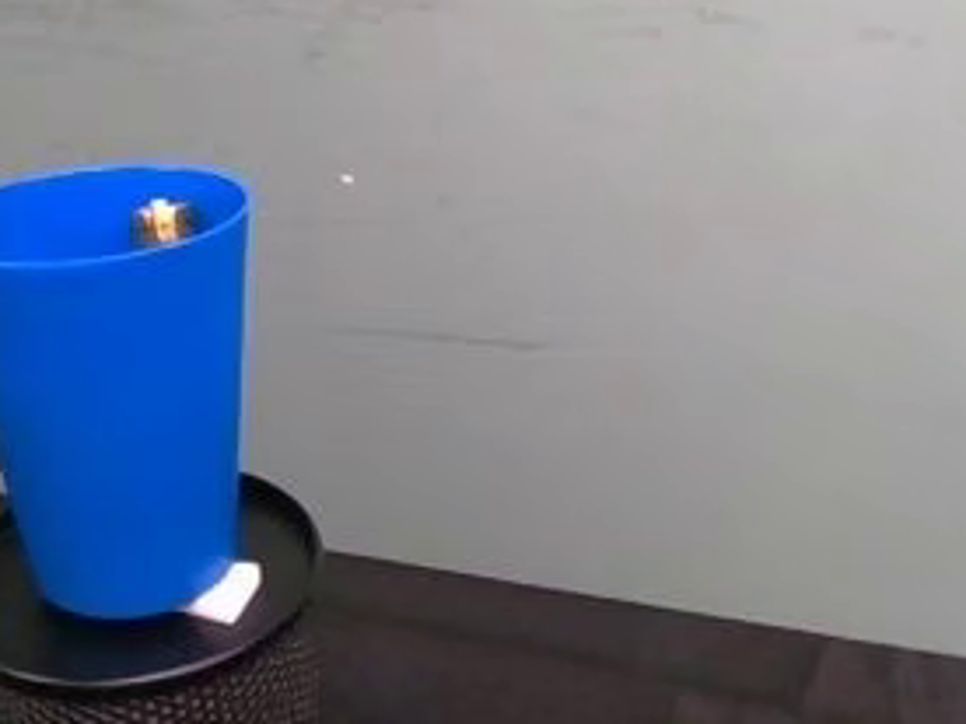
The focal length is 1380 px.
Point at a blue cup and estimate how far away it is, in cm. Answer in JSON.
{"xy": [96, 334], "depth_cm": 24.7}
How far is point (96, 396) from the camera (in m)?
0.254
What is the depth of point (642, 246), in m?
0.718
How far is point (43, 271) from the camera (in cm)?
24.2
